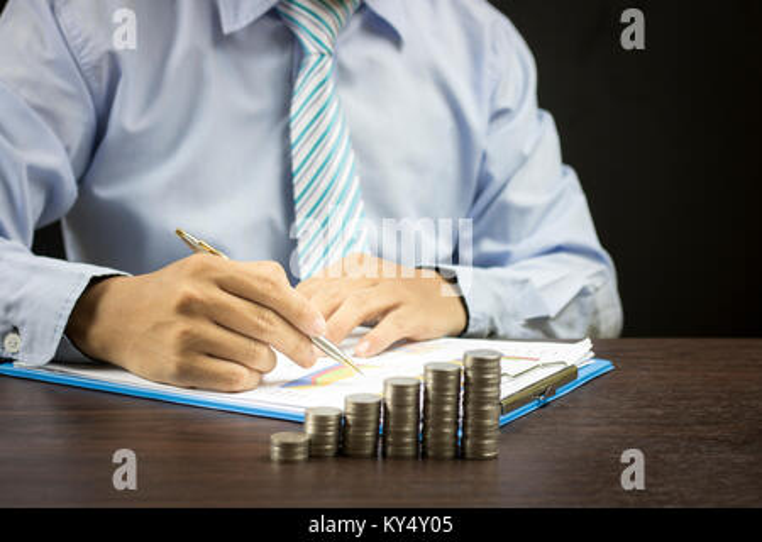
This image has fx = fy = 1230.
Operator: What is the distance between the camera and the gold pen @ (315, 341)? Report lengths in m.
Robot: About 0.651m
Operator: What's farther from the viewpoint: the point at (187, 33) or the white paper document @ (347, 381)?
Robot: The point at (187, 33)
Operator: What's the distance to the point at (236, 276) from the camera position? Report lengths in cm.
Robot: About 64.1cm
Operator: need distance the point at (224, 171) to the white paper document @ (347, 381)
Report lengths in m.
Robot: About 0.288m
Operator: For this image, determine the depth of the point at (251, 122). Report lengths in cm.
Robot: About 88.8cm
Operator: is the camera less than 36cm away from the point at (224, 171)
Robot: No
